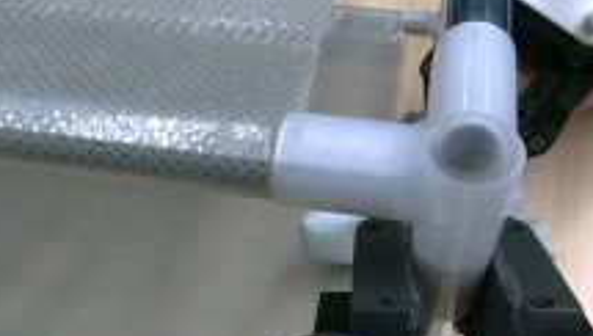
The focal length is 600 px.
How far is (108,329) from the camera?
27.4cm

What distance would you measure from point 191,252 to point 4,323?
0.280ft

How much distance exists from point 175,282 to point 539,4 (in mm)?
197

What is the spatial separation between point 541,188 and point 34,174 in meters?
0.263

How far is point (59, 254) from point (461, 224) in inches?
10.30

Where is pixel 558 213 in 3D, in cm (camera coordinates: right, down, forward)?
(13.2, 2.2, 28.7)

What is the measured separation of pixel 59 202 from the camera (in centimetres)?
31.9

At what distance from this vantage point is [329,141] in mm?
77

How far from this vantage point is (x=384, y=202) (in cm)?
7.7

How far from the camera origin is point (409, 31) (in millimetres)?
373

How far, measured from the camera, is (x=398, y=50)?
1.199 feet

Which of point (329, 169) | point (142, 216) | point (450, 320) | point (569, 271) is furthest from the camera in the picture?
point (142, 216)

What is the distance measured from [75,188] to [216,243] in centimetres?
8.2

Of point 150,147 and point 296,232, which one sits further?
point 296,232

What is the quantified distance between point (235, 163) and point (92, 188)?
26.2 centimetres

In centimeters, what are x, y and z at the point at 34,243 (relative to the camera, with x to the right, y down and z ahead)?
(-12.3, 3.7, 30.5)

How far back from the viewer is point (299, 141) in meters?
0.077

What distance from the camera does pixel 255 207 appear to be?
12.06 inches

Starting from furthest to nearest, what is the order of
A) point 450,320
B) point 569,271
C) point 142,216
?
point 142,216
point 569,271
point 450,320

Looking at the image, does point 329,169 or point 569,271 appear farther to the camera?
point 569,271

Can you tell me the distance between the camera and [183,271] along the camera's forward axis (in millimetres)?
288

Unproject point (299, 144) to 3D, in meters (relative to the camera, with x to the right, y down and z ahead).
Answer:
(0.001, -0.003, 0.077)
